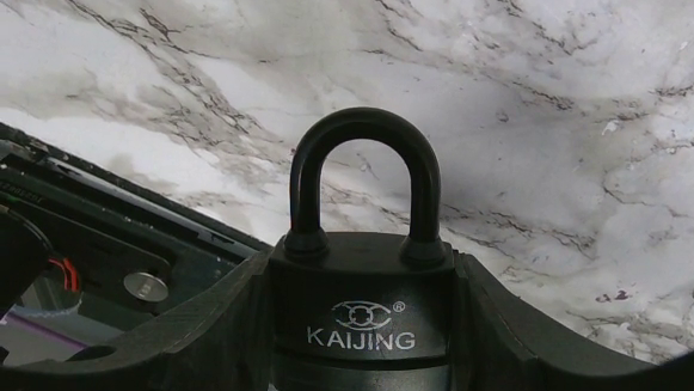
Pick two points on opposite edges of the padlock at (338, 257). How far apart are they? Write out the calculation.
Actual span ≈ 5.2 cm
Edge pixels: (270, 257), (453, 257)
Span in pixels = 453 - 270 = 183 px
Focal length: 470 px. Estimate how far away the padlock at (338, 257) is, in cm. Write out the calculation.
Depth = focal length * actual span / span in pixels = 470 * 5.2 / 183 = 13.4 cm
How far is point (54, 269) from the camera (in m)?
0.32
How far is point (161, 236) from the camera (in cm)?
29.9
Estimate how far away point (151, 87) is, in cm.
22.9
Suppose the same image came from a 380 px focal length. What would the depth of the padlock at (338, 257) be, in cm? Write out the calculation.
Depth = focal length * actual span / span in pixels = 380 * 5.2 / 183 = 10.8 cm
